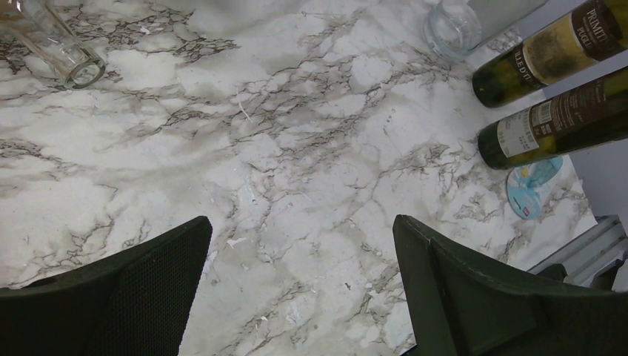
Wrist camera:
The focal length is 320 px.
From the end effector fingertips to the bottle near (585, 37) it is 0.430 m.
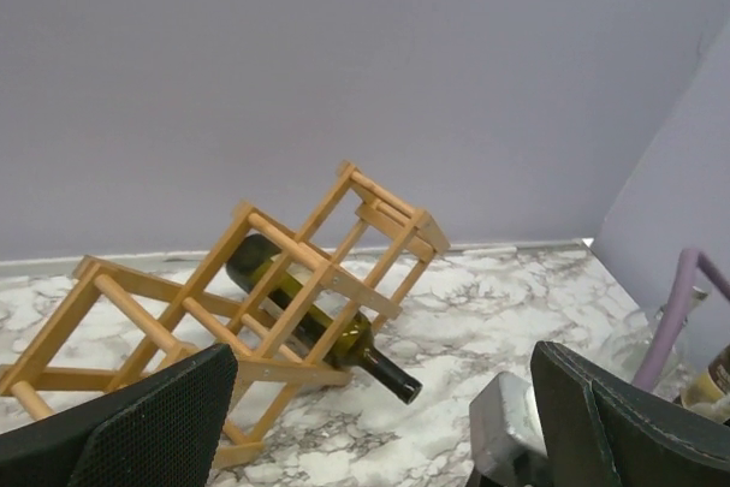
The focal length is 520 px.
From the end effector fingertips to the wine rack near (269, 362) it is 0.341 m.
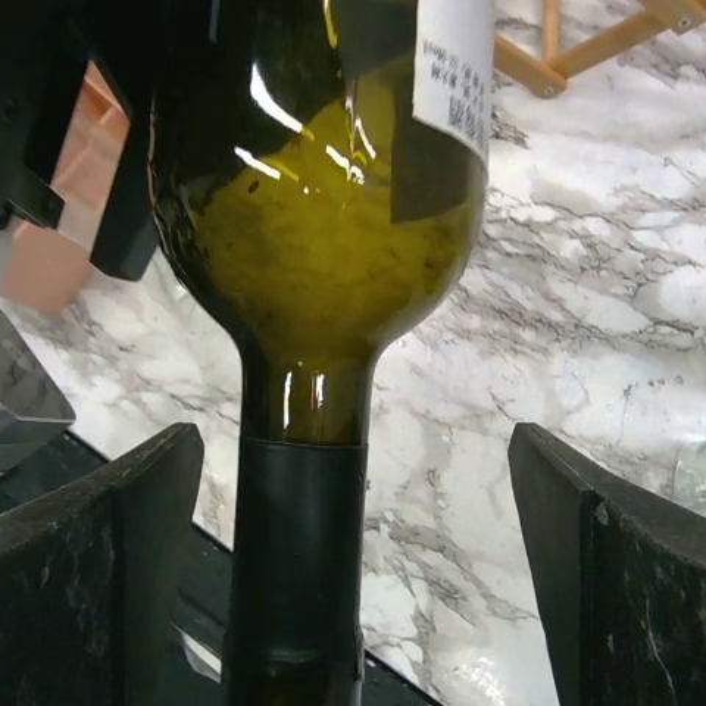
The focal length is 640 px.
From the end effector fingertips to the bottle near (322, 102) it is 0.074 m.
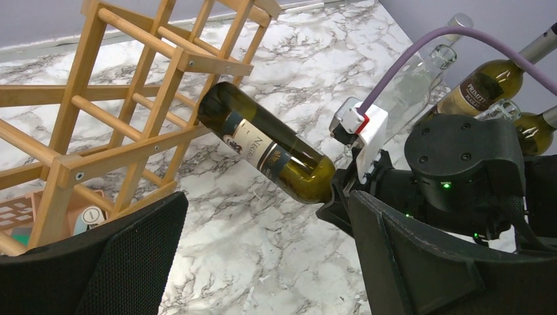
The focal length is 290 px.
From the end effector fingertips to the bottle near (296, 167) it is 0.203 m.
